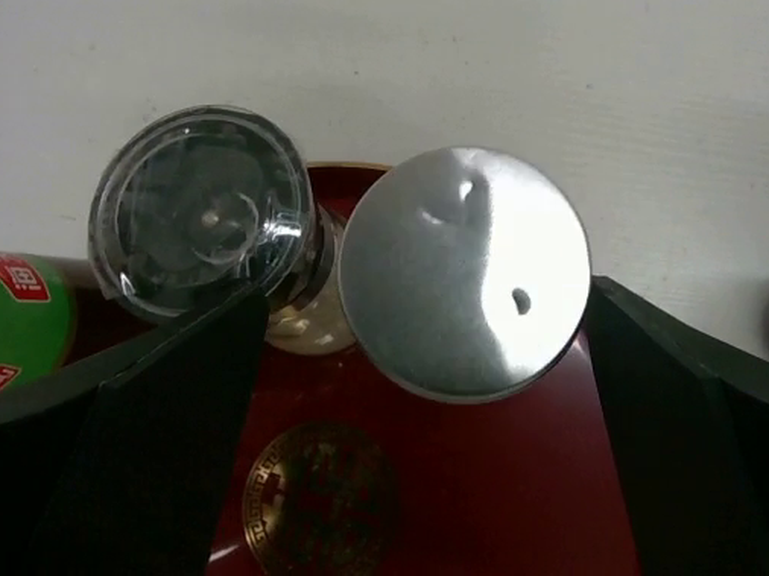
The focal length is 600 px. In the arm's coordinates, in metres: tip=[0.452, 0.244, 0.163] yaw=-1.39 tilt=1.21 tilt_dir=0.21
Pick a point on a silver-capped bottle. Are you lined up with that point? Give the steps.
Silver-capped bottle: pixel (464, 274)
Spot straight below the gripper: (423, 294)
Offset right in the image ≈ 0.011 m
Offset up in the image ≈ 0.001 m
Image right, in the arm's axes = (cos(yaw), sin(yaw)) = (cos(-1.39), sin(-1.39)) = (0.180, -0.984)
Image up, in the arm's axes = (-sin(yaw), cos(yaw)) = (0.984, 0.180)
Move = offset right · image right + offset up · image up = 0.011 · (0.180, -0.984) + 0.001 · (0.984, 0.180) = (0.003, -0.011) m
Goal = tip + move = (0.452, 0.244) + (0.003, -0.011) = (0.455, 0.233) m
Length of the move = √(0.003² + (-0.011)²) = 0.011 m
Lined up (within 0.02 m)? 0.011 < 0.02, so yes
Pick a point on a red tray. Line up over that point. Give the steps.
Red tray: pixel (563, 500)
Spot straight below the gripper: (423, 294)
Offset right in the image ≈ 0.044 m
Offset up in the image ≈ -0.062 m
Image right, in the arm's axes = (cos(yaw), sin(yaw)) = (cos(-1.39), sin(-1.39)) = (0.180, -0.984)
Image up, in the arm's axes = (-sin(yaw), cos(yaw)) = (0.984, 0.180)
Move = offset right · image right + offset up · image up = 0.044 · (0.180, -0.984) + (-0.062) · (0.984, 0.180) = (-0.053, -0.054) m
Goal = tip + move = (0.452, 0.244) + (-0.053, -0.054) = (0.399, 0.190) m
Length of the move = √((-0.053)² + (-0.054)²) = 0.076 m
Lined up to begin with (within 0.02 m)? 0.076 ≥ 0.02, so no
